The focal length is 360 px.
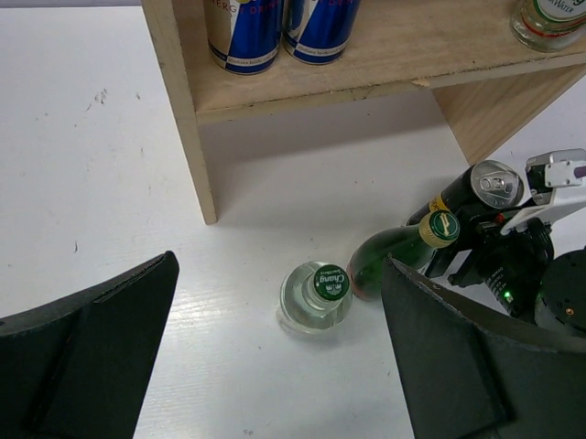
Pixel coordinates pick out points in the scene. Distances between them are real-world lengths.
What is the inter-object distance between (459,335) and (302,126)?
0.463 m

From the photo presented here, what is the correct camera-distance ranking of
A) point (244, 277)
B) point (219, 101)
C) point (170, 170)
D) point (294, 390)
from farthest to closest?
point (170, 170) → point (244, 277) → point (294, 390) → point (219, 101)

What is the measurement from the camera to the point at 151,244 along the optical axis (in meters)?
0.426

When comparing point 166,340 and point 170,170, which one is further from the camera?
point 170,170

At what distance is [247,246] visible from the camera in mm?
440

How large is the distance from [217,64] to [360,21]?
0.130 m

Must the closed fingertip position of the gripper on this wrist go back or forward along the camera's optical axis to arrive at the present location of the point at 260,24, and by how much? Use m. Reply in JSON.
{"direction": "forward", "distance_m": 0.083}

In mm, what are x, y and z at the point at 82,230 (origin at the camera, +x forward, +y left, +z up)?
(422, 248, -11)

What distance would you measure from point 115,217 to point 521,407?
452 millimetres

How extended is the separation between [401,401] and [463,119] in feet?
1.281

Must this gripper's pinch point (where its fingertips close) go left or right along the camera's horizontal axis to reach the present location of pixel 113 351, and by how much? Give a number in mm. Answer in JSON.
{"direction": "left", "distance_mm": 44}

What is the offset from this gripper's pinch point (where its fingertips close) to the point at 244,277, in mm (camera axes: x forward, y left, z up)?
(277, 49, -49)

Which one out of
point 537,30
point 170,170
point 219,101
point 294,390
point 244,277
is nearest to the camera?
point 219,101

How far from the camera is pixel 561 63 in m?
0.327

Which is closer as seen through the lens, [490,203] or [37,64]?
[490,203]

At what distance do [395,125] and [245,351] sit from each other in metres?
0.379

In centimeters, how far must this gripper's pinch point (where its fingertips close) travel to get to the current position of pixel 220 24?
17.2

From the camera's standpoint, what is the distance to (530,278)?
29.6 centimetres

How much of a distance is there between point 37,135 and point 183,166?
0.192 m

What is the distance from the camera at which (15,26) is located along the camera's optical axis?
51.4cm

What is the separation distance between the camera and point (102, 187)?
44.4cm

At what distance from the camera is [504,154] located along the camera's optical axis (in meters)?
0.540

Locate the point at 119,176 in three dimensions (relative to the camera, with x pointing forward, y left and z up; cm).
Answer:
(45.2, 21.8, 5.7)

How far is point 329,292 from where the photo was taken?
0.264m

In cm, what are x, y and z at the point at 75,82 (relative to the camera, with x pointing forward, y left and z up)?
(49.3, 30.1, 19.4)

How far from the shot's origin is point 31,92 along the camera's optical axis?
48.0cm

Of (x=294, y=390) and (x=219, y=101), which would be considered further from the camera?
(x=294, y=390)
